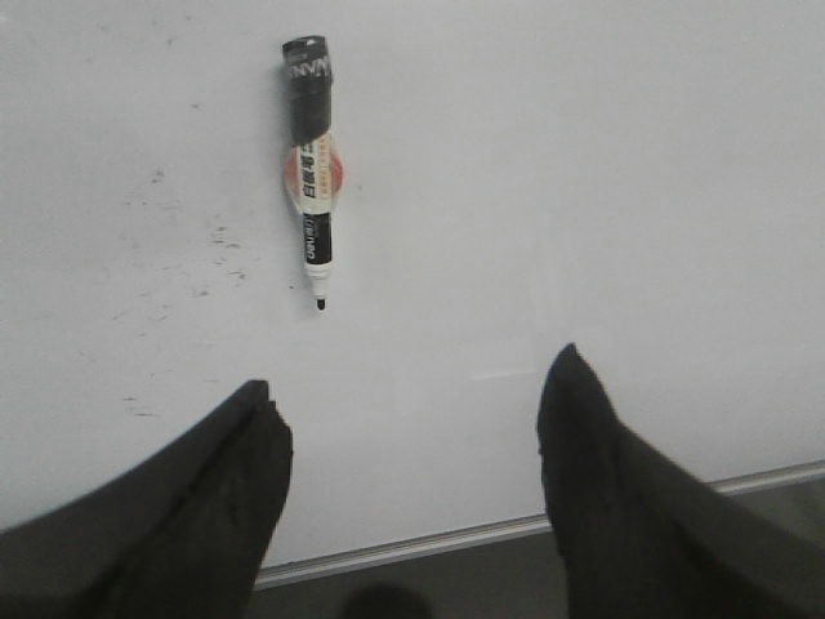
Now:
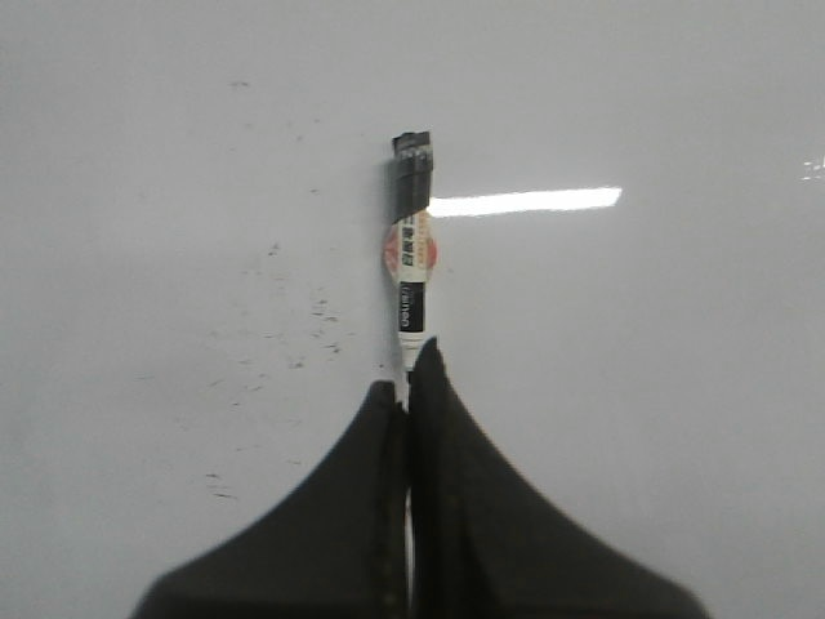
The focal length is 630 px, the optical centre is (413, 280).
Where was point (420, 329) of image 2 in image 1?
[328, 260]
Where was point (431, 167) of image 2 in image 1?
[329, 82]
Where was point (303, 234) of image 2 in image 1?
[189, 156]
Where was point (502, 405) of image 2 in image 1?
[417, 316]
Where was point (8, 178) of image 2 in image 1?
out of view
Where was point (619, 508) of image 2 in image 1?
[526, 395]
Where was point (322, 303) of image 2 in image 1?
[221, 230]
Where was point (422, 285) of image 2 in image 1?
[327, 216]
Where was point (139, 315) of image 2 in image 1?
[15, 253]
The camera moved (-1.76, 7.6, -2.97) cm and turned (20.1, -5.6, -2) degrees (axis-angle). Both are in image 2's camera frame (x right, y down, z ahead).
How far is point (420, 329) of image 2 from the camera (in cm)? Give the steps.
Match in image 1: (328, 260)
Lens distortion: small
With the camera's turn undone = (328, 260) rotated by (-20.1, 5.6, 2) degrees = (385, 485)
Disparity in y = 485 - 329 = 156 px
Pixels from centre = 485 - 280 = 205 px
Depth = (focal length × move down - pixels from centre × move ahead) / disparity = (630 × 7.6 - 205 × (-2.97)) / 156 = (4788 - (-608.85)) / 156 = 5396.85 / 156 = 34.6 cm
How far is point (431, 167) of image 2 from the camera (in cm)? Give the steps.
Match in image 1: (329, 82)
Lens distortion: small
With the camera's turn undone = (329, 82) rotated by (-20.1, 5.6, 2) degrees = (397, 308)
Disparity in y = 308 - 167 = 141 px
Pixels from centre = 308 - 280 = 28 px
Depth = (focal length × move down - pixels from centre × move ahead) / disparity = (630 × 7.6 - 28 × (-2.97)) / 141 = (4788 - (-83.16)) / 141 = 4871.16 / 141 = 34.5 cm
